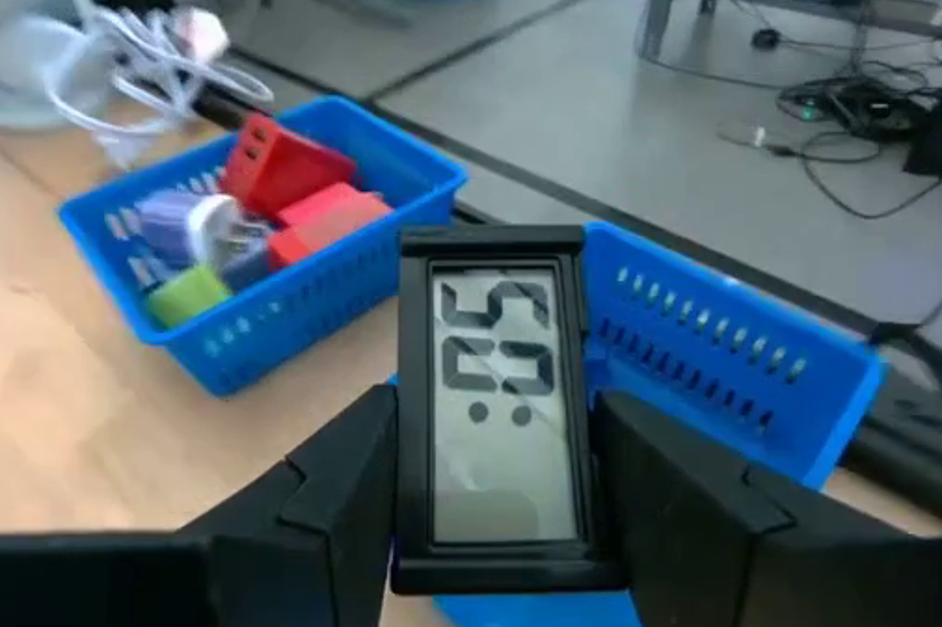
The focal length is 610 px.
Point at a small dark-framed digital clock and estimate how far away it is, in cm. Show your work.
Pixel: (496, 501)
Edges: (508, 226), (508, 590)
Size in the image = 590 − 226 = 364 px
Actual size ≈ 6.3 cm
Depth = focal length × actual size ÷ size in the image = 610 × 6.3 ÷ 364 = 10.6 cm
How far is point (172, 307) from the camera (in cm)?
24.1
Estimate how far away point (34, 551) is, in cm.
3.5
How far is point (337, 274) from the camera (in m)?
0.26
